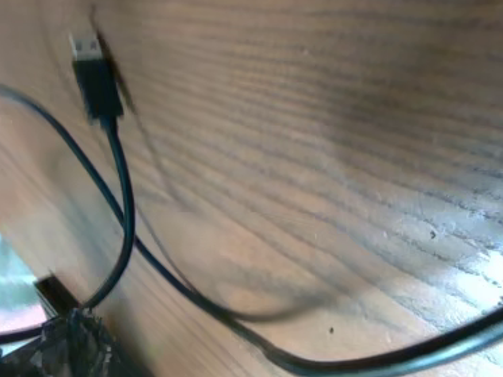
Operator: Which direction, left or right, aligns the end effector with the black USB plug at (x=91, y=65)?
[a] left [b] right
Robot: [a] left
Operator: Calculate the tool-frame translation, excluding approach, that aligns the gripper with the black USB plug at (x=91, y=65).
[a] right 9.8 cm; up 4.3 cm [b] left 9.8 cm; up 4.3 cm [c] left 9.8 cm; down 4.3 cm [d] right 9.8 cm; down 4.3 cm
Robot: [b] left 9.8 cm; up 4.3 cm
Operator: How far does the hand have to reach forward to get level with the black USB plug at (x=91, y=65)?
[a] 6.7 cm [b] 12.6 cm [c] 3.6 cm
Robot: [b] 12.6 cm
